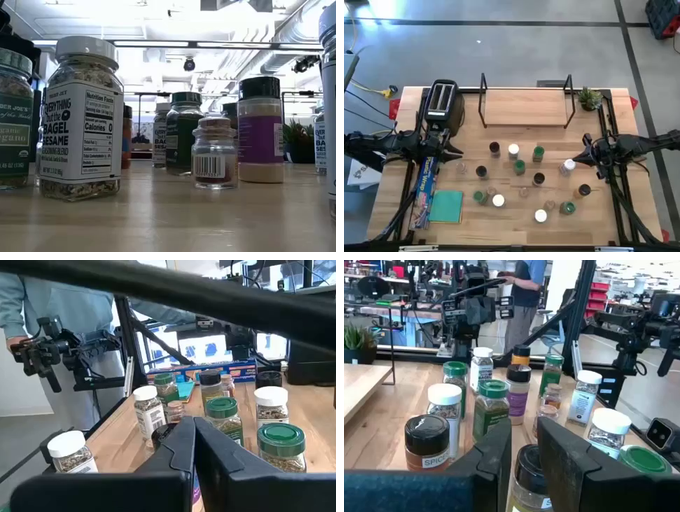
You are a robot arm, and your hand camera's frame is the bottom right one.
Not the pixel distance, the real one: how far is the point at (480,380) from the dark-lidded jar seen at (529,470)? [cm] Digits only.
37
How far is the dark-lidded jar seen at (529,470) from where the picture was taken? [cm] Digits only.
19
What's the z-distance of the point at (679,277) from the camera? [cm] Digits only.
341
the depth at the point at (566,437)? [cm] Digits only.
8
Distance of the point at (571,406) relative to the point at (566,437)? [cm] Digits only.
41
Camera-to-point at (468,392) range? [cm] Digits only.
56
Does the point at (528,406) sit beyond the 30 centimetres mark from the camera?
Yes.
Not the pixel distance, the real one: how far is the point at (362,428) from the point at (679,277)? [cm] Digits only.
438
